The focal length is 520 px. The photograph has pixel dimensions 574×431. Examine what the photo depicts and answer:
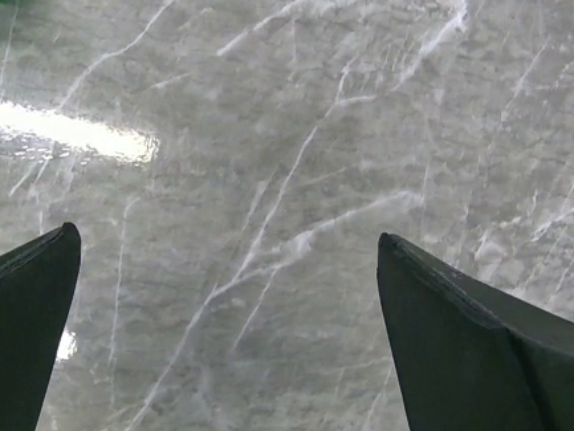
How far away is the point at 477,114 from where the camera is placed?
373 millimetres

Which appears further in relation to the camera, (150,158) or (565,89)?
(565,89)

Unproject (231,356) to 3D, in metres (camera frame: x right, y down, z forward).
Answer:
(-0.035, 0.087, 0.326)

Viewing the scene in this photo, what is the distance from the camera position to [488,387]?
8.6 centimetres

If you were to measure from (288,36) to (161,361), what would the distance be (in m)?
0.22

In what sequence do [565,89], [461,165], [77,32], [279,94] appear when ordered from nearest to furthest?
[77,32] → [279,94] → [461,165] → [565,89]

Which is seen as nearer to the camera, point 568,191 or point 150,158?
point 150,158

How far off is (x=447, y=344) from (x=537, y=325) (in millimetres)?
19

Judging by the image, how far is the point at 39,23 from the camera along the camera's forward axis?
0.29m

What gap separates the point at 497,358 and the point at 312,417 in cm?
28.2

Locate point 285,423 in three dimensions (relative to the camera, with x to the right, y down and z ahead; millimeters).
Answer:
(-1, 131, 337)

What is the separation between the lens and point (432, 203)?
0.36 meters

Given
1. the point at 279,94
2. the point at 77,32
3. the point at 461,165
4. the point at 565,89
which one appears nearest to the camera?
the point at 77,32

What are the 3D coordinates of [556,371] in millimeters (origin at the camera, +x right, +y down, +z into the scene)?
(33, 19, 68)

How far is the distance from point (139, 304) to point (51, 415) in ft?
0.26

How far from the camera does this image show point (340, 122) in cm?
34.3

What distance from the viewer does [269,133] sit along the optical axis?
32.9 centimetres

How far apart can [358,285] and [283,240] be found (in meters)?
0.06

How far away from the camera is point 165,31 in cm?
30.8

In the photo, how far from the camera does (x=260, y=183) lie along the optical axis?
12.93 inches

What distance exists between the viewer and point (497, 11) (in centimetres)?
37.7

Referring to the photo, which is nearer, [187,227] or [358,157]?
[187,227]

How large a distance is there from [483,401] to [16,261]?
0.316ft
